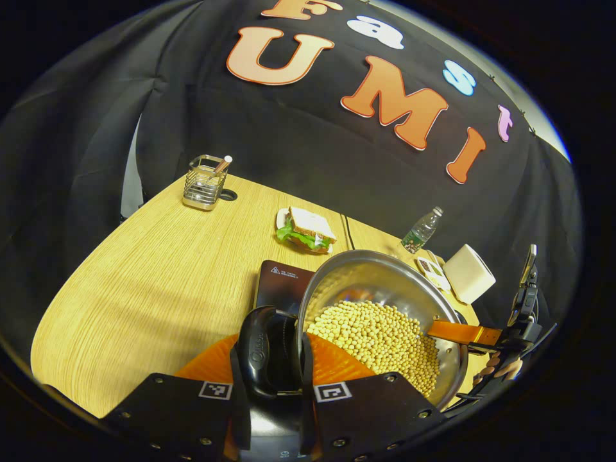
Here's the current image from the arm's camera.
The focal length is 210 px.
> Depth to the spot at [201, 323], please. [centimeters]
19.7 centimeters
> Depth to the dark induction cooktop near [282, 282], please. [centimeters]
26.8 centimeters
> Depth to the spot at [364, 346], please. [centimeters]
19.7 centimeters
